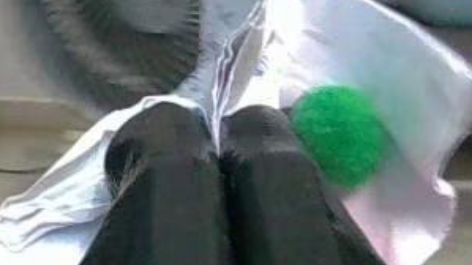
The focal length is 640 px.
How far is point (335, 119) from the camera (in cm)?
11.5
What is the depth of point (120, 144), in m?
0.092
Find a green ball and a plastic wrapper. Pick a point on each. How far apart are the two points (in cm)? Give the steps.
Green ball: pixel (335, 120), depth ≈ 11.5 cm
Plastic wrapper: pixel (284, 30), depth ≈ 12.4 cm
Offset in the image plane ≈ 1.9 cm
Depth offset = 12.4 - 11.5 = 0.9 cm
Straight-line distance = sqrt(offset in the image plane^2 + depth offset^2) = sqrt(1.9^2 + 0.9^2) = 2.1 cm
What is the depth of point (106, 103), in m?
0.529
